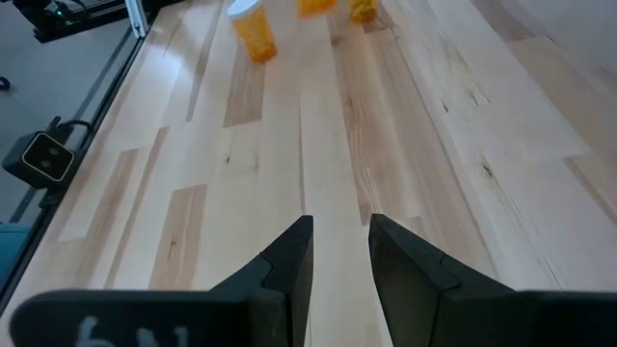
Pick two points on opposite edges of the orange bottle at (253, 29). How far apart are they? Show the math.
Actual size ≈ 3.9 cm
Edge pixels: (239, 36), (268, 22)
Size in pixels = sqrt((268 - 239)^2 + (36 - 22)^2) = 32 px
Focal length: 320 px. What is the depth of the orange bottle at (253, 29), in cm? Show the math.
Depth = focal length * actual size / size in pixels = 320 * 3.9 / 32 = 39.0 cm
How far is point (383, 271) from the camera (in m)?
0.089
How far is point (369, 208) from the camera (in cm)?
24.5
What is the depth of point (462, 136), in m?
0.264
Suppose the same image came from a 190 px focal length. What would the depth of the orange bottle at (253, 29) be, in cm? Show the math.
Depth = focal length * actual size / size in pixels = 190 * 3.9 / 32 = 23.2 cm
